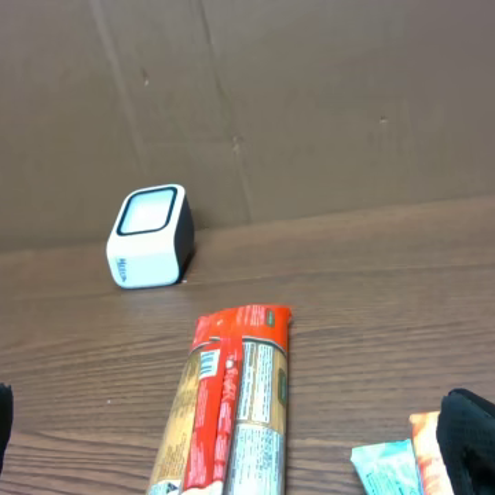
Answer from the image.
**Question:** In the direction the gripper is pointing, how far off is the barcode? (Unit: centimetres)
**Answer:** I'd say 20.1 centimeters.

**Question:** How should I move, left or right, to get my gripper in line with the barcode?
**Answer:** My answer: left.

